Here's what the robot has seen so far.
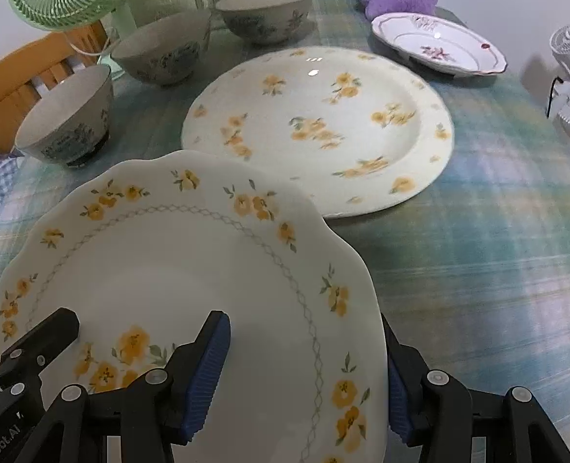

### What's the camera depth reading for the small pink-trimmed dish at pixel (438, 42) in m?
0.31 meters

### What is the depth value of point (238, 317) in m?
0.12 meters

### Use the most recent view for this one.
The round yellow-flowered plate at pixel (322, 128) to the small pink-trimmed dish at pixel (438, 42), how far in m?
0.26 meters

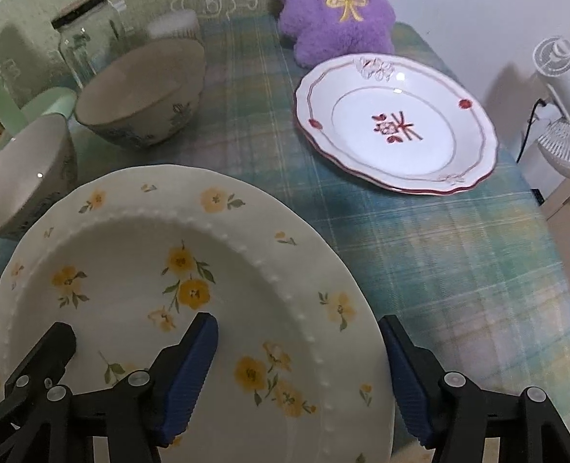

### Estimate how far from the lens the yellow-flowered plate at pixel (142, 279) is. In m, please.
0.13 meters

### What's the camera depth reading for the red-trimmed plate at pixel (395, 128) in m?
0.24 meters

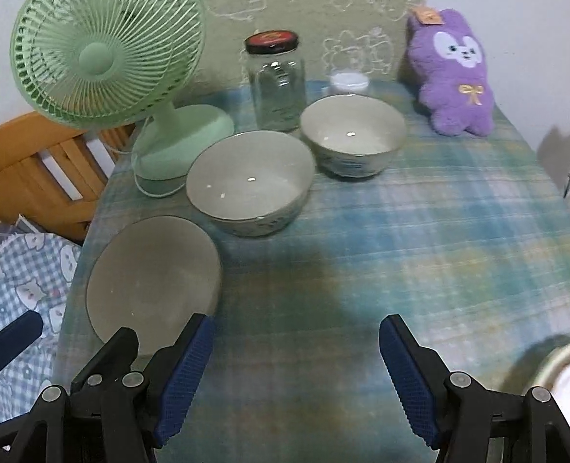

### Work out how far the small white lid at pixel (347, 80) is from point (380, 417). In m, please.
0.39 meters

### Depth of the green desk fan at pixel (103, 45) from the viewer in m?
0.19 meters

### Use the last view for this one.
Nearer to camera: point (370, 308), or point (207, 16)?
point (370, 308)

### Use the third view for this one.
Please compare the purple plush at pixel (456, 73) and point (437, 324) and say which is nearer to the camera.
point (437, 324)

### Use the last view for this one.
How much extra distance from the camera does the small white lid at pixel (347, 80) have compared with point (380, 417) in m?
0.16 meters

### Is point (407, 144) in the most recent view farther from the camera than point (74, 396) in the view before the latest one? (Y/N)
Y

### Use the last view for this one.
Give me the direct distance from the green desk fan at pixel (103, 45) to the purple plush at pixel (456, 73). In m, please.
0.44 meters

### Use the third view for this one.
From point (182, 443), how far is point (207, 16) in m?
0.56 meters

